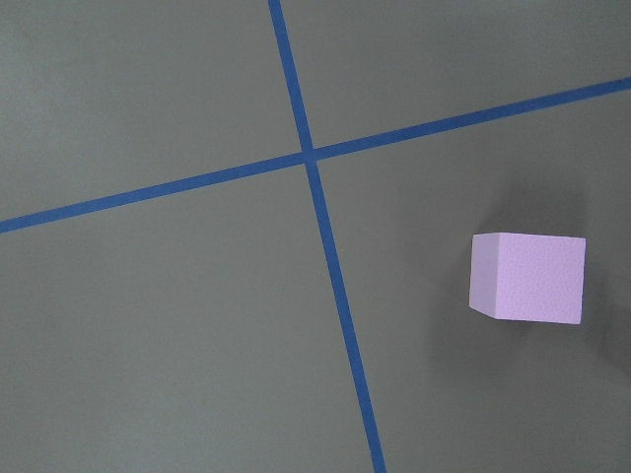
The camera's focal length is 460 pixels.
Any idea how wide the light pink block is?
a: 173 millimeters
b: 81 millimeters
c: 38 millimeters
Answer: b
